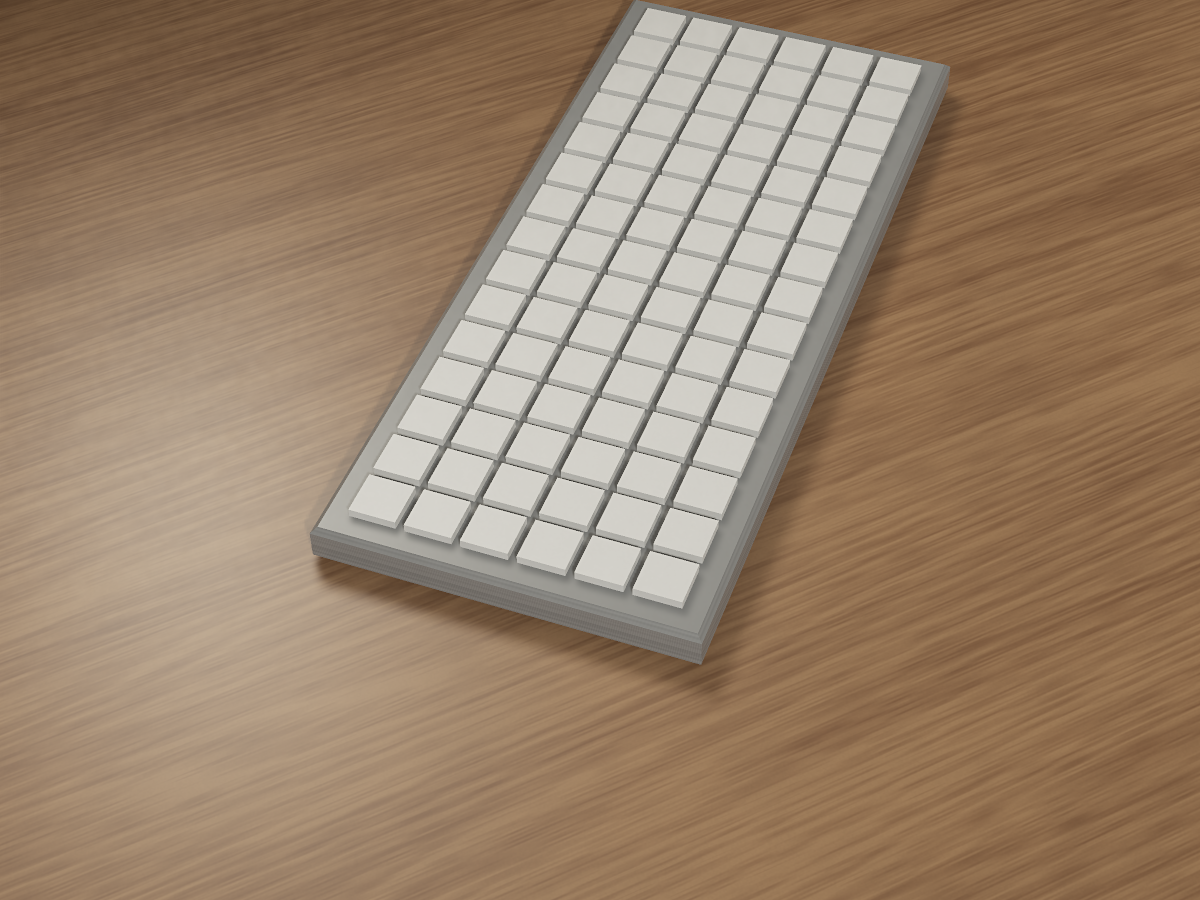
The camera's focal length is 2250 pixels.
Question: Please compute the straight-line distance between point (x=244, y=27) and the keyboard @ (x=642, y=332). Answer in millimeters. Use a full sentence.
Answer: Measured point to point, point (x=244, y=27) and the keyboard @ (x=642, y=332) are 254 millimetres apart.

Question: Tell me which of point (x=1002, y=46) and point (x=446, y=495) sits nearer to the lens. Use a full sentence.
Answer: Point (x=1002, y=46) and point (x=446, y=495) differ in depth, and the closer of them is point (x=446, y=495).

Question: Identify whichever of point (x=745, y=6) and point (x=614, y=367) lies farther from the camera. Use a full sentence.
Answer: Between point (x=745, y=6) and point (x=614, y=367), the object deeper in the scene is point (x=745, y=6).

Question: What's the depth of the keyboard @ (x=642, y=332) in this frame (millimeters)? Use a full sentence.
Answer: The distance from the camera to the keyboard @ (x=642, y=332) is 761 millimetres.

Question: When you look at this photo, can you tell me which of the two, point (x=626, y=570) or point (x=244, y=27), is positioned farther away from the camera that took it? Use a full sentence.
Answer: Between point (x=626, y=570) and point (x=244, y=27), the one lying at greater depth is point (x=244, y=27).

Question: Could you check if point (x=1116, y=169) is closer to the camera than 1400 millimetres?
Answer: Yes

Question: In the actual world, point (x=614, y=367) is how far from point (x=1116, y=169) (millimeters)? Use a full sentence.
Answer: As the crow flies, point (x=614, y=367) to point (x=1116, y=169) is 223 millimetres.

